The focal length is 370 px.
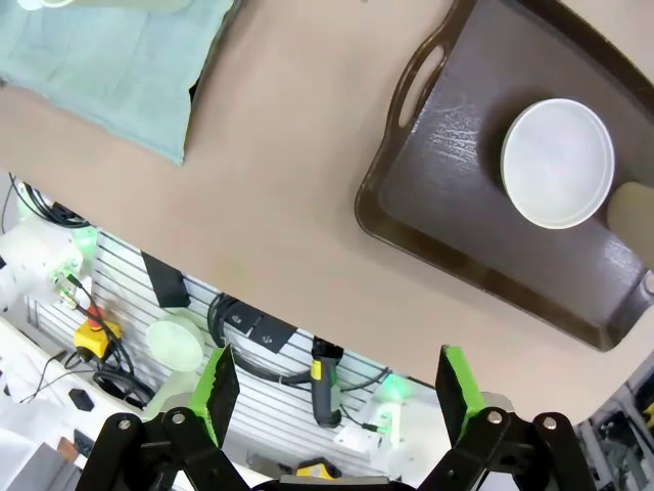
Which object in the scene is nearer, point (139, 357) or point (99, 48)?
point (99, 48)

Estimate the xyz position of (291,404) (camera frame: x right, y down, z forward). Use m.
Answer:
(-0.081, 0.301, 0.701)

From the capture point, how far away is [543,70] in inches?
10.85

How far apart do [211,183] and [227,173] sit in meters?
0.023

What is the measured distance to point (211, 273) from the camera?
1.371 feet

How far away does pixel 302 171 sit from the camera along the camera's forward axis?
35.3 centimetres

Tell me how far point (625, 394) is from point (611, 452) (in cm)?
36.0

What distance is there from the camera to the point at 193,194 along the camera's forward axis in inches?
14.83

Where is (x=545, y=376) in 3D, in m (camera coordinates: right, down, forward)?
(0.292, 0.168, 0.432)

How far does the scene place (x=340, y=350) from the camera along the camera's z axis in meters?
0.600

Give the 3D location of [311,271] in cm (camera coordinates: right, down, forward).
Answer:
(-2.3, 1.9, 40.0)

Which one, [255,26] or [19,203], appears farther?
[19,203]

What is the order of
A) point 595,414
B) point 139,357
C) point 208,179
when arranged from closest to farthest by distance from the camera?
point 208,179 → point 139,357 → point 595,414

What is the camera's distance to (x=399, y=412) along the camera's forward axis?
0.627 metres

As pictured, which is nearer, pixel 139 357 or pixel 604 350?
pixel 604 350

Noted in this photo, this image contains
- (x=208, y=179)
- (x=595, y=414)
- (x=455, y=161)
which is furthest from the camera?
(x=595, y=414)

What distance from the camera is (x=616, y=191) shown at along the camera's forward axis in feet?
1.003

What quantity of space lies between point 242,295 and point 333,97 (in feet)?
0.799

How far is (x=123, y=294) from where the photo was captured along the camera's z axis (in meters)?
0.633

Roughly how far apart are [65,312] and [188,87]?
660 mm

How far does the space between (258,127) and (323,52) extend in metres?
0.095

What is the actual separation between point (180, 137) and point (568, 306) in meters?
0.467

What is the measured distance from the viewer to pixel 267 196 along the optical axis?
1.210ft
